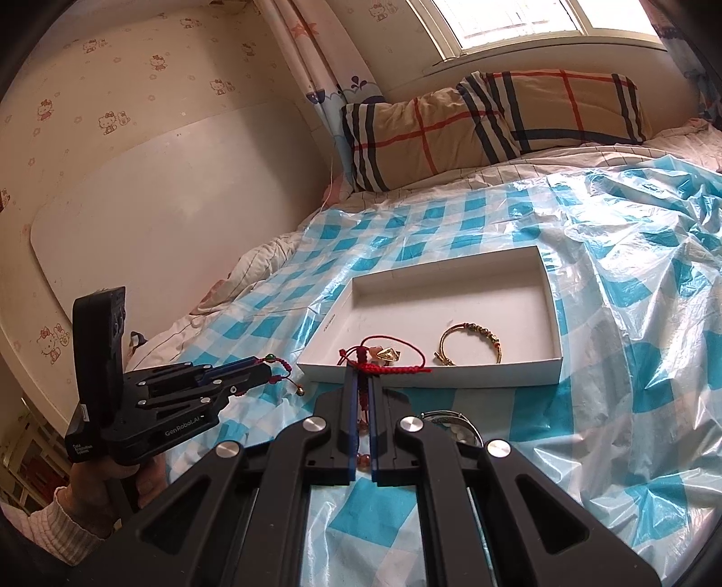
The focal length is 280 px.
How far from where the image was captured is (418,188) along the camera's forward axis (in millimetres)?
880

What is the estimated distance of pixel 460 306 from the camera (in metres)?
0.334

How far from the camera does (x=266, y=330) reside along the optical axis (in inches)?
19.03

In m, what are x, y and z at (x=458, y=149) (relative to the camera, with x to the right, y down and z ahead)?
(0.318, -0.509, 0.783)

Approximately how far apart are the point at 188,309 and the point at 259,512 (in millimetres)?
925

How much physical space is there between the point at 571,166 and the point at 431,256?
51.5 cm

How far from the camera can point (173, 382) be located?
0.182 meters

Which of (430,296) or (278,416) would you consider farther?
(430,296)

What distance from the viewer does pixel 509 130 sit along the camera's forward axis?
0.699m

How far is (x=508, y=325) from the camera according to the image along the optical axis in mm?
272

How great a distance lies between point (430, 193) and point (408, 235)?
284mm

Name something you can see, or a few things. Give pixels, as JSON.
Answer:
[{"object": "thin red string bracelet", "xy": [388, 367]}]

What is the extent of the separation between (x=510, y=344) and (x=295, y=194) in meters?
1.151

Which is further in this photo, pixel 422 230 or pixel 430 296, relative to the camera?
pixel 422 230

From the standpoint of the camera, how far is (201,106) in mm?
765

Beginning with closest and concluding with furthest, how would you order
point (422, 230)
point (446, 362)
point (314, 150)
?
1. point (446, 362)
2. point (422, 230)
3. point (314, 150)

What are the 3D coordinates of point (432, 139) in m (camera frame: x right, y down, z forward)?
(0.238, -0.558, 0.808)

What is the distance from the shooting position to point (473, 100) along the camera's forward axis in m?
0.700
